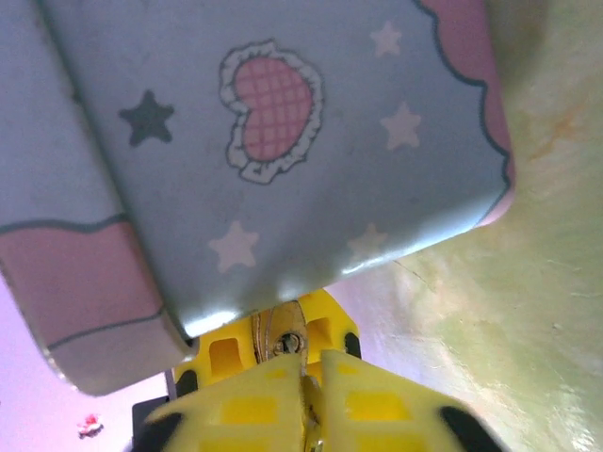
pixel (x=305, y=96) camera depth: 5.4 centimeters
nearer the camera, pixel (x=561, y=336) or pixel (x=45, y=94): Pixel (x=45, y=94)
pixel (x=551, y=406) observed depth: 8.2 centimeters
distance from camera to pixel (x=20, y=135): 4.8 centimeters
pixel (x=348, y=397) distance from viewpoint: 7.0 centimeters
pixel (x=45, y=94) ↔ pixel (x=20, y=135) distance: 0.6 centimeters
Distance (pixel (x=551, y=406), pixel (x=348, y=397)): 5.0 centimeters
